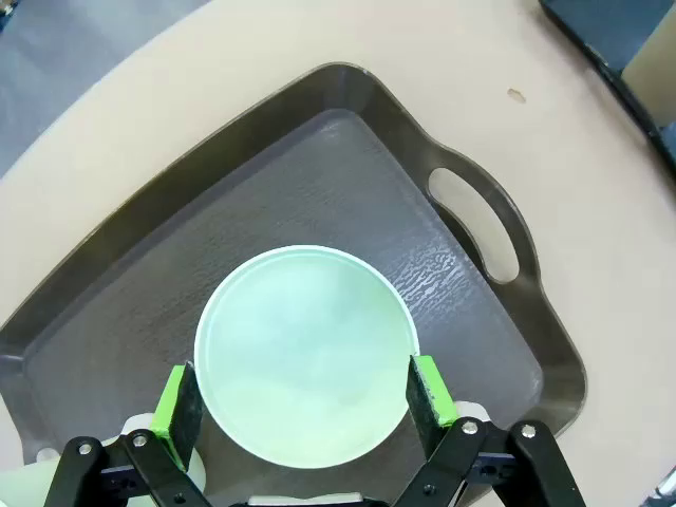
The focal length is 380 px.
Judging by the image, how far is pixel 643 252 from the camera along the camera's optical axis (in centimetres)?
23.2

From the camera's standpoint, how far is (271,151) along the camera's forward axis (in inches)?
10.13

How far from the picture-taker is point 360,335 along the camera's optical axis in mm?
190

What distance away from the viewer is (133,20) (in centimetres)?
29.0

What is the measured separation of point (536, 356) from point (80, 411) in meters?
0.34

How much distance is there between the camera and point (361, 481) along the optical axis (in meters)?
0.23

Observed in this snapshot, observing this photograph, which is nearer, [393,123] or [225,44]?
[393,123]

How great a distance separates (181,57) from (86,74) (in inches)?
4.31

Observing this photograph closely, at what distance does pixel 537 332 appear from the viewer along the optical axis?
220 mm

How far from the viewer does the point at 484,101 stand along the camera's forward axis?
25.5 cm

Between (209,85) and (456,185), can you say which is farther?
(209,85)

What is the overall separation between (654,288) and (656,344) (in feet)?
0.15

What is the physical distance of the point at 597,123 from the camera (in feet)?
0.81

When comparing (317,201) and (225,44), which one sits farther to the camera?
(225,44)

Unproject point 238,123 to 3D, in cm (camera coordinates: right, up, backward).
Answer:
(-6.0, 9.0, -23.4)

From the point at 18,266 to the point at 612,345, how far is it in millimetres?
494

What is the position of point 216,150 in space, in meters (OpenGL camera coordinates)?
(-0.076, 0.074, -0.239)

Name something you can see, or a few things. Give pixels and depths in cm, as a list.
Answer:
- bowl [306, 350]: 19.3 cm
